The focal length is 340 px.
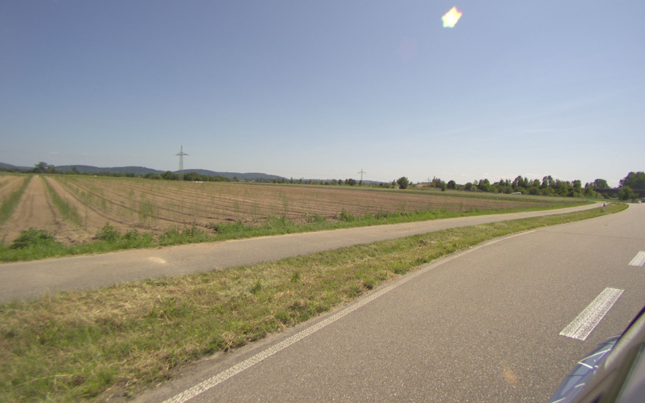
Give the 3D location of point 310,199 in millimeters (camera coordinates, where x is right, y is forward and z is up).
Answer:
(-1517, 43150, 197)

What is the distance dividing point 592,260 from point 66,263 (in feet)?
38.3

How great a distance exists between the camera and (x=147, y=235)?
9.53 meters

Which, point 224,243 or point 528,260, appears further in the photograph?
point 224,243

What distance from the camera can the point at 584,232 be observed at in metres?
14.4

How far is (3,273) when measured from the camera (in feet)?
18.6

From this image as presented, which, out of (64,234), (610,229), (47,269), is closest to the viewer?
(47,269)

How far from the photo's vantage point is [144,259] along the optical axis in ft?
23.7

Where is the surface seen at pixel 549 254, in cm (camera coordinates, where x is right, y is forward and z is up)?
(596, 889, -134)

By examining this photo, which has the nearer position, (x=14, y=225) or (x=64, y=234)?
(x=64, y=234)

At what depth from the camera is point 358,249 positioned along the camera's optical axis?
29.8 feet

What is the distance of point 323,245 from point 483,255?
423 cm

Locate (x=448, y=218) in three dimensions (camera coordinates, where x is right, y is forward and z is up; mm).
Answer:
(7908, 21228, -1025)

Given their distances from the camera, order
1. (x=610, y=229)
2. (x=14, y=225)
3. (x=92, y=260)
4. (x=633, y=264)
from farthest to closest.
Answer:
(x=610, y=229)
(x=14, y=225)
(x=633, y=264)
(x=92, y=260)

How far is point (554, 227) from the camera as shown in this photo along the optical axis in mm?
16553

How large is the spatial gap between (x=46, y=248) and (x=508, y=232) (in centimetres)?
1508

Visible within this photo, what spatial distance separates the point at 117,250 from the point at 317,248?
4.84 meters

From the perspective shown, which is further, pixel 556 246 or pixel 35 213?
pixel 35 213

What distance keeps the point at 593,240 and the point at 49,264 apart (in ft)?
52.7

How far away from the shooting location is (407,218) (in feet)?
60.9

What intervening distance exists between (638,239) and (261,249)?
13.7 metres

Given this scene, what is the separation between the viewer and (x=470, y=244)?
10.4 m

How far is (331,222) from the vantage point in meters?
14.8
